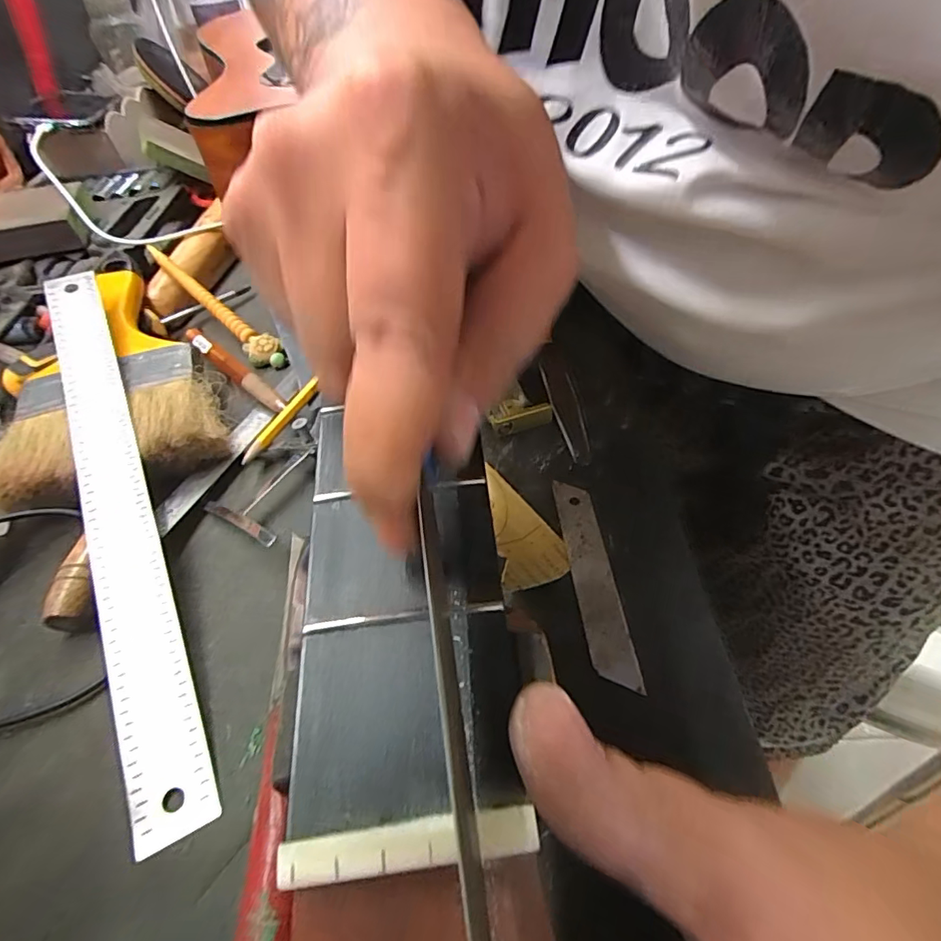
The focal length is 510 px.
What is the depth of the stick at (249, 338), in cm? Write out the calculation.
Edges: (153, 246), (277, 369)
Actual size ≈ 12.9 cm
Size in the image = sqrt((277 - 153)^2 + (369 - 246)^2) = 175 px
Depth = focal length * actual size / size in the image = 510 * 12.9 / 175 = 37.6 cm
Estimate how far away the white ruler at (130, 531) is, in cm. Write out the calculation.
Edges: (90, 274), (179, 842)
Actual size ≈ 28.4 cm
Size in the image = sqrt((179 - 90)^2 + (842 - 274)^2) = 575 px
Depth = focal length * actual size / size in the image = 510 * 28.4 / 575 = 25.2 cm
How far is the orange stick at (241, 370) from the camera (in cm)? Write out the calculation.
Edges: (187, 330), (281, 409)
Actual size ≈ 8.1 cm
Size in the image = sqrt((281 - 187)^2 + (409 - 330)^2) = 123 px
Depth = focal length * actual size / size in the image = 510 * 8.1 / 123 = 33.6 cm
